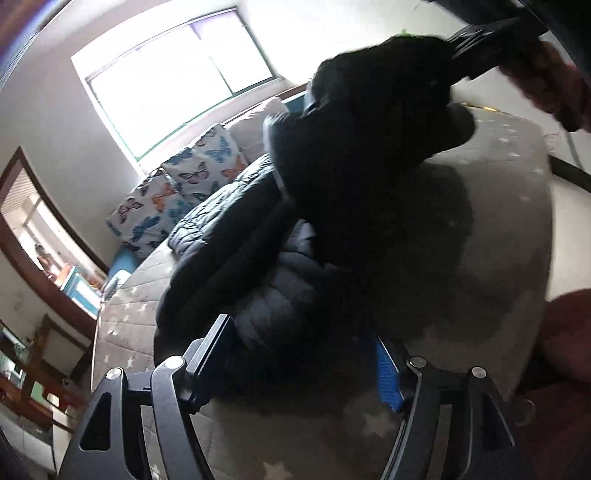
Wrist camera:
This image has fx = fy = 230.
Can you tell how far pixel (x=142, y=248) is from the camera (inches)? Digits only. 51.9
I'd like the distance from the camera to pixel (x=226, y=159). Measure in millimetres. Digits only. 1527
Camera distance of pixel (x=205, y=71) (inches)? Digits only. 72.6
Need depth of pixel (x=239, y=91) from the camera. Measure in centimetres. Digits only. 222.7
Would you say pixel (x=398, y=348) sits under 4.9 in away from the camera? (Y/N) Y
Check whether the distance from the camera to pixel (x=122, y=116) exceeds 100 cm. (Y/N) Y
